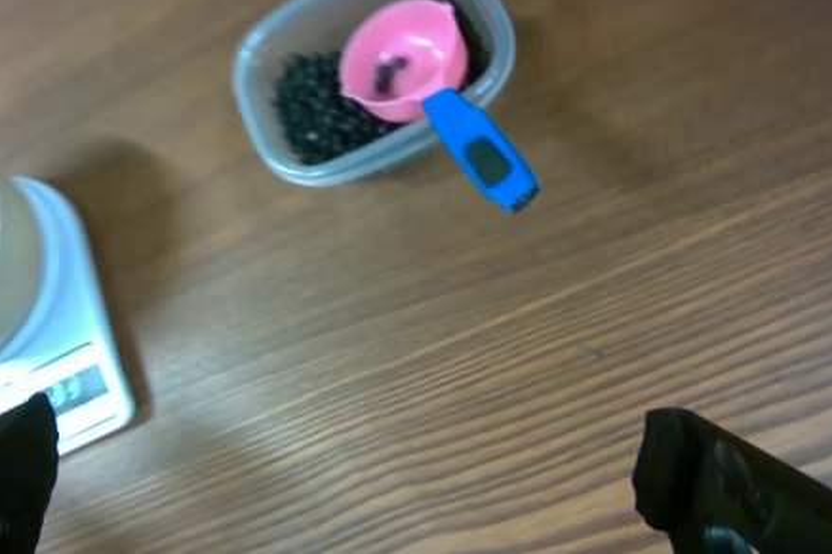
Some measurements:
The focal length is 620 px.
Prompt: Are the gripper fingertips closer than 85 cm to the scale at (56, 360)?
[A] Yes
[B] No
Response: [A]

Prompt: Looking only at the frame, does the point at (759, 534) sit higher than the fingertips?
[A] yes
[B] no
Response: [B]

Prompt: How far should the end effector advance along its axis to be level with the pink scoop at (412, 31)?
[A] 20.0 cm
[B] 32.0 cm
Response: [B]

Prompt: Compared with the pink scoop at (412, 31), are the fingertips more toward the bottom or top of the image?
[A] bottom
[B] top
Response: [A]

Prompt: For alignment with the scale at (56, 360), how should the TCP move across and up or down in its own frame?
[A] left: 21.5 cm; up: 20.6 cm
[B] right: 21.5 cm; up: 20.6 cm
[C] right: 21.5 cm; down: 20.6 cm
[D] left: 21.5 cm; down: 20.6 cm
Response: [D]

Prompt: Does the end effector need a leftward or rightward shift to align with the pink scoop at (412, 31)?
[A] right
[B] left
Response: [A]

